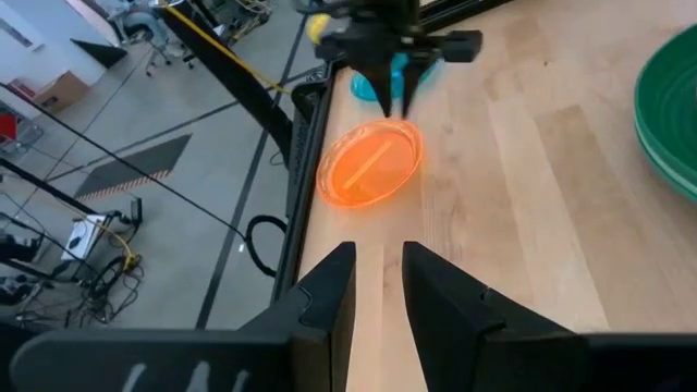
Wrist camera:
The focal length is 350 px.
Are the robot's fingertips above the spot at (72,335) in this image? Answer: yes
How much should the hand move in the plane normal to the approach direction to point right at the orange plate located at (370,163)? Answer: right by 1.6 cm; down by 6.8 cm
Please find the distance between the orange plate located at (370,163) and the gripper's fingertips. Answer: around 39.7 cm
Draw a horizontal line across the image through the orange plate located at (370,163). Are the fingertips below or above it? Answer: below
